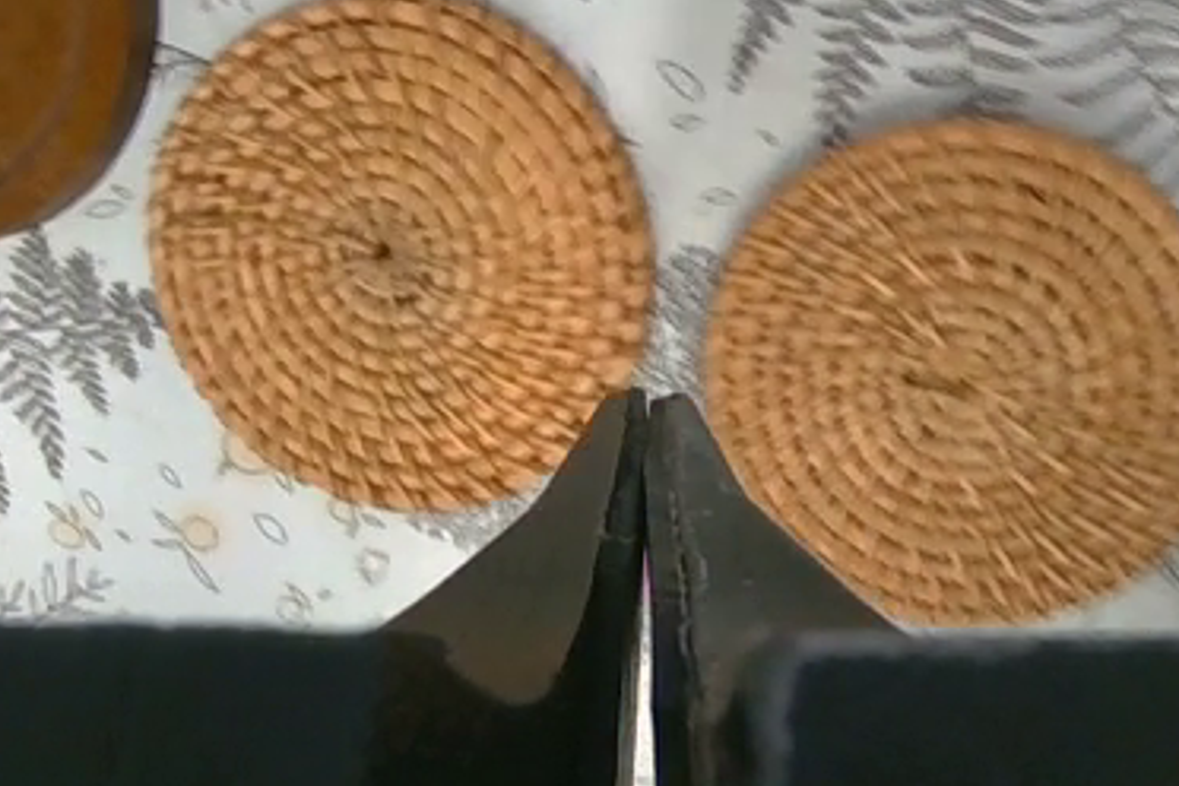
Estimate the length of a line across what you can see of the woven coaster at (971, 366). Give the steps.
Physical span ≈ 9.8 cm
Edges: (792, 180), (1162, 550)
Span in the image = sqrt((1162 - 792)^2 + (550 - 180)^2) = 523 px
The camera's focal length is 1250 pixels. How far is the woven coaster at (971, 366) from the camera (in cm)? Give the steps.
Depth = focal length * physical span / span in the image = 1250 * 9.8 / 523 = 23.4 cm
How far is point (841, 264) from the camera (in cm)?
23.0
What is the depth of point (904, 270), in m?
0.23
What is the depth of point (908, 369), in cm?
23.2
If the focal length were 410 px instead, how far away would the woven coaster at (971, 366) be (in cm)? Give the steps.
Depth = focal length * physical span / span in the image = 410 * 9.8 / 523 = 7.7 cm
